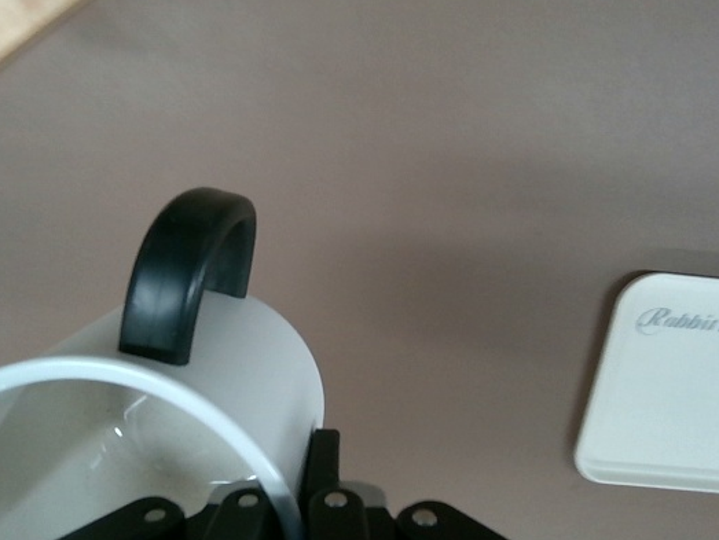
depth reading for the cup at (219, 381):
11.7 centimetres
deeper object, the black handle at (186, 278) vs the spot at (367, 352):
the spot at (367, 352)
the spot at (70, 256)–the cup at (219, 381) distance:
41.1 centimetres
the spot at (553, 11) camera range:
42.0 centimetres
farther object (the spot at (139, 35) | the spot at (195, 345)):
the spot at (139, 35)
measured depth of the spot at (70, 256):
46.0 centimetres
range to the spot at (462, 103):
43.7 centimetres
